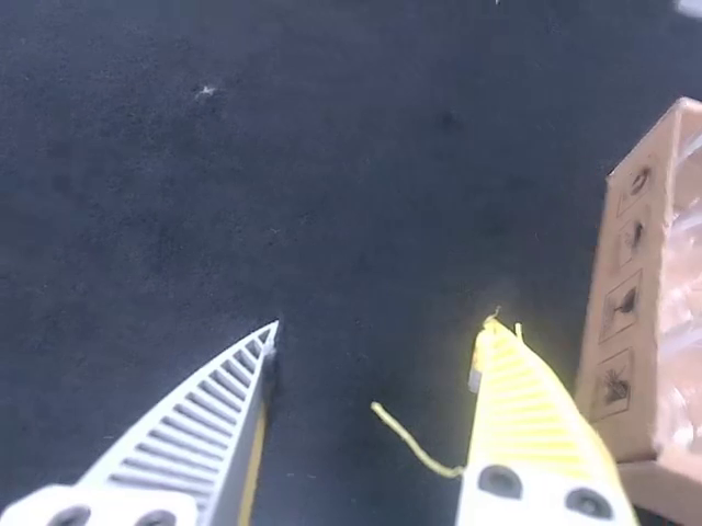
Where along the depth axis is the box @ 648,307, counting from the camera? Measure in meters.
approx. 0.163 m
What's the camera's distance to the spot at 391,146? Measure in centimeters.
approx. 24.6 cm
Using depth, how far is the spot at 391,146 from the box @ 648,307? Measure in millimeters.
approx. 133 mm
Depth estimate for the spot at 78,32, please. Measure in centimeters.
approx. 25.6 cm
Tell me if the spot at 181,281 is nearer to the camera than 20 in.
yes
